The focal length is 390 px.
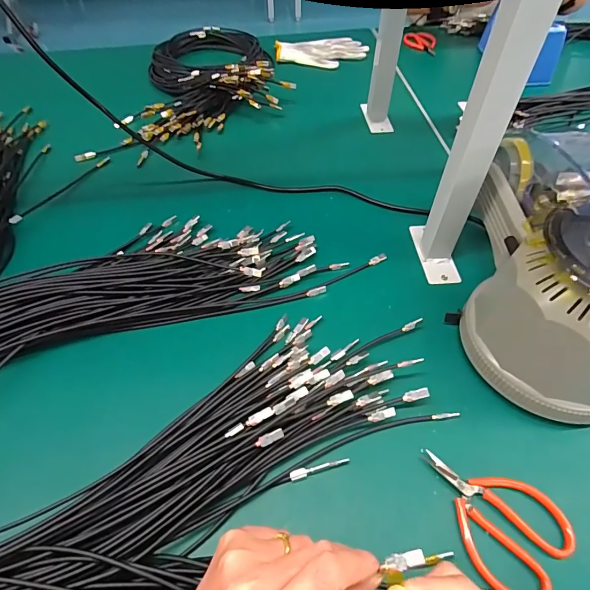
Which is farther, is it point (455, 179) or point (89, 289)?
point (89, 289)

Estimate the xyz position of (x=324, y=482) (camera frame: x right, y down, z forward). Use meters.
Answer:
(0.025, 0.157, 0.330)

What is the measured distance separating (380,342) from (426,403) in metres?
0.074

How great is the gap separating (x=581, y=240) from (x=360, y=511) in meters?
0.277

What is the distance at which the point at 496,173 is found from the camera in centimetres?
42.0

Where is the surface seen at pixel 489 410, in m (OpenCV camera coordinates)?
(0.177, 0.105, 0.358)

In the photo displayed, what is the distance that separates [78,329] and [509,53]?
47.2 cm

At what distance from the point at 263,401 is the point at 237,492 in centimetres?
7.6

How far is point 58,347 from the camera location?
41.4cm

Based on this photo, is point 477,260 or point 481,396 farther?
point 477,260

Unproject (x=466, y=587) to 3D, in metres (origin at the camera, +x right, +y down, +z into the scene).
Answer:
(0.087, 0.148, 0.199)

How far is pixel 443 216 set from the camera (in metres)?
0.426

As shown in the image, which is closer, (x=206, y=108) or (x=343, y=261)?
(x=343, y=261)

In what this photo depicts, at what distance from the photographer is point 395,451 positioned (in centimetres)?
34.2

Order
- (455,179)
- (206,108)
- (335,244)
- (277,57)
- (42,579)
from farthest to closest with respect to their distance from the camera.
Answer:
(277,57)
(206,108)
(335,244)
(455,179)
(42,579)

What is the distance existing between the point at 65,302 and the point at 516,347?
17.90 inches

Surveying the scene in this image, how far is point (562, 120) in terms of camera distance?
0.699 m

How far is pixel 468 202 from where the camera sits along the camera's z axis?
1.339 ft

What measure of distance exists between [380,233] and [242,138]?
0.325 m

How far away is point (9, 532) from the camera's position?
284 millimetres

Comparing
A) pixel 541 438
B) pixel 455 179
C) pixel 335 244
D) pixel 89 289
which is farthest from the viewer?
pixel 335 244

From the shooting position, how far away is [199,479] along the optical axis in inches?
12.41

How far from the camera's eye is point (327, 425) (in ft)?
1.142
